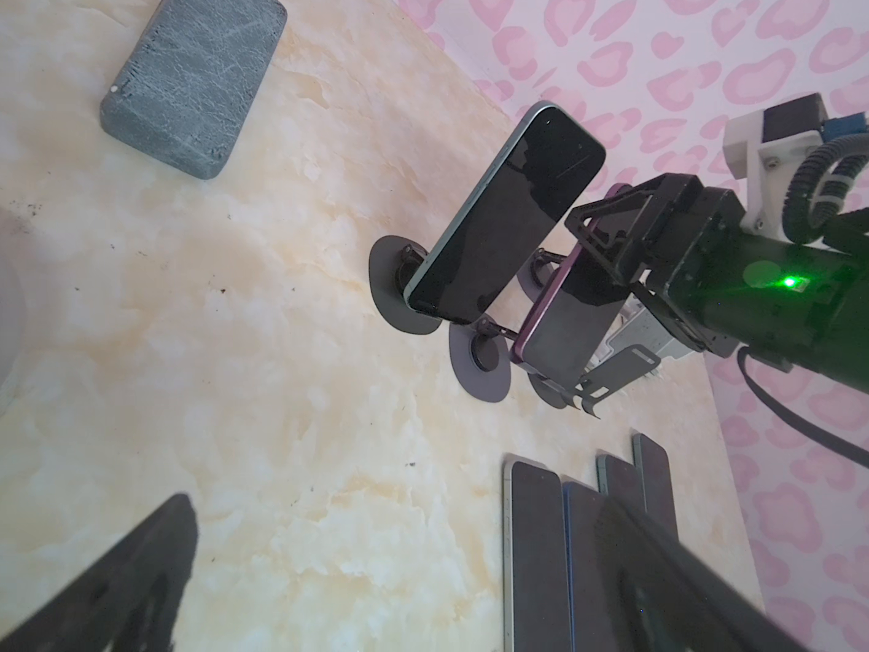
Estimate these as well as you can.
**Question:** Which way could the phone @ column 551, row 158 slide in the image and risk hitting the grey block @ column 174, row 107, right or left?
A. right B. left
**Answer:** B. left

**Question:** If you traced a finger across the picture starting from its right side, would it hit the phone after the grey block @ column 174, row 107?
A. no B. yes
**Answer:** A. no

